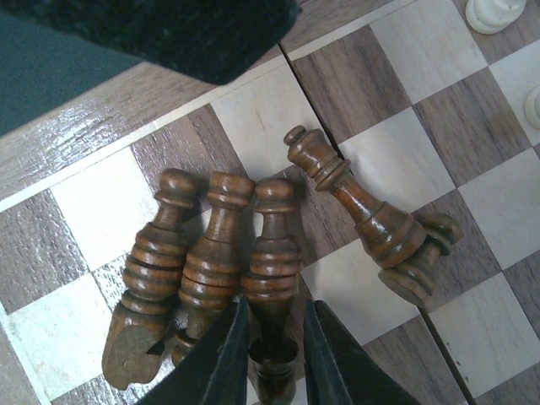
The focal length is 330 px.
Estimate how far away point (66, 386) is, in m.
0.104
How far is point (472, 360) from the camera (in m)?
0.104
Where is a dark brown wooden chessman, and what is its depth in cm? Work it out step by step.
Pixel: (154, 263)
Edges: (124, 389), (178, 169)
Size in the image = √((178 - 124)² + (389 - 169)²) = 227 px
Physical size ≈ 6.5 cm
Distance from the camera = focal length · physical size / size in the image = 330 · 6.5 / 227 = 9.4 cm
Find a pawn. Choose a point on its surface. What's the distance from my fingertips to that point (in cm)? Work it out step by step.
Where the fingertips would meet: pixel (276, 318), depth ≈ 9.6 cm
Pawn: pixel (211, 278), depth ≈ 8.8 cm
Ahead = object depth - fingertip depth = 8.8 - 9.6 = -0.8 cm
Right of the fingertips ≈ -1.8 cm
Down from the fingertips ≈ -1.3 cm
Total distance = √(ahead² + right² + down²) = √((-0.8)² + (-1.8)² + (-1.3)²) = 2.4 cm
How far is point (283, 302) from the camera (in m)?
0.089
